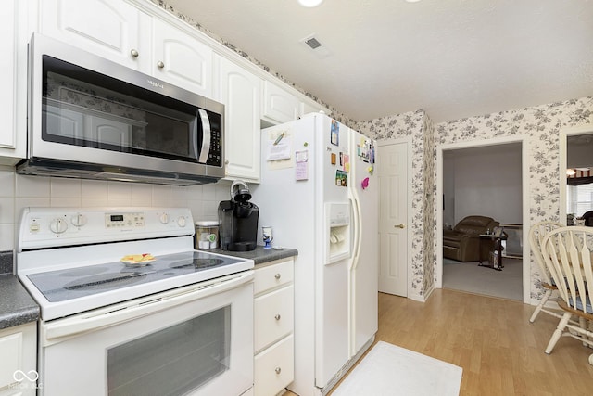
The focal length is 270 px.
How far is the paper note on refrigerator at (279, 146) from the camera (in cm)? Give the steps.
Opposite edges: (278, 129), (277, 168)
Physical size ~ 26.0 cm
Size in pixels = sqrt((278 - 277)**2 + (168 - 129)**2) = 39 px
Distance from the camera = focal length * physical size / size in pixels = 270 * 26.0 / 39 = 180.0 cm
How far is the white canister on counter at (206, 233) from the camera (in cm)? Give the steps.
Opposite edges: (206, 220), (206, 249)
Physical size ~ 19.1 cm
Size in pixels = 249 - 220 = 29 px
Distance from the camera = focal length * physical size / size in pixels = 270 * 19.1 / 29 = 177.8 cm
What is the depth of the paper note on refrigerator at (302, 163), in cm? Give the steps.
Opposite edges: (301, 150), (301, 181)
Physical size ~ 19.0 cm
Size in pixels = 181 - 150 = 31 px
Distance from the camera = focal length * physical size / size in pixels = 270 * 19.0 / 31 = 165.5 cm
